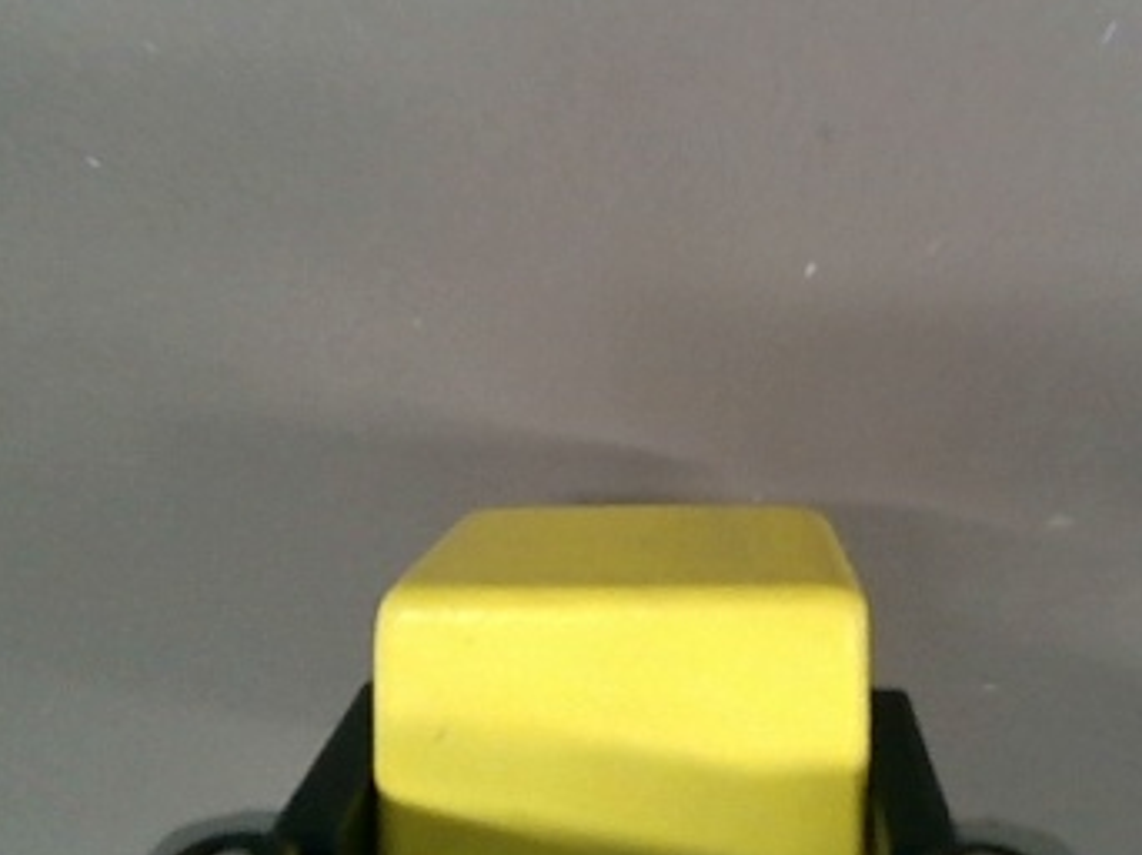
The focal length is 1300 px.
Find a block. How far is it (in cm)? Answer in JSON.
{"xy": [622, 693], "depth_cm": 13.2}
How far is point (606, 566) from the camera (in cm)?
14.6
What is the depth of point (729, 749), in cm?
13.2
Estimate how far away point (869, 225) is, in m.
0.194
